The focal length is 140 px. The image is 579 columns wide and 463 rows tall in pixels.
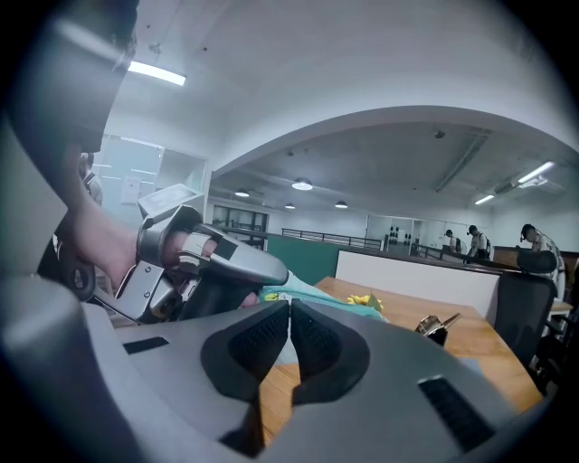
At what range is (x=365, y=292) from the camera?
2.271 feet

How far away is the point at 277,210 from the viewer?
18.602ft

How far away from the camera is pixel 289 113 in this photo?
1349mm

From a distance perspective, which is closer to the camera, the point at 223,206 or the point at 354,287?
the point at 354,287

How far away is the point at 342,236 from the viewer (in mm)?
5425

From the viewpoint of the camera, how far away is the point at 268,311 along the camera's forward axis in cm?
8.3

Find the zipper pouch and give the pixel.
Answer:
(314,293)

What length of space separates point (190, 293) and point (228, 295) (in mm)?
40

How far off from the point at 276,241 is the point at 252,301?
3.758 feet

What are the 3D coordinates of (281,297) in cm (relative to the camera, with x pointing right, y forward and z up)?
(-0.9, 12.6, -6.4)

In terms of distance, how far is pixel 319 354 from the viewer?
68 mm

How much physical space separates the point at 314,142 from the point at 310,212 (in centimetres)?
318.4

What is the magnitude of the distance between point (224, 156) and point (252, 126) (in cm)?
84.2

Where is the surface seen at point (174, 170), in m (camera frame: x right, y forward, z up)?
(-2.771, 2.505, 1.476)

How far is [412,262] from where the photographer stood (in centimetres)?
63.0

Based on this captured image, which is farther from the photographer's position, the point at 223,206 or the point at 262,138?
the point at 223,206

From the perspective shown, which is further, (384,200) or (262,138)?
(384,200)

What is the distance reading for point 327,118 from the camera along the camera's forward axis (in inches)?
42.13
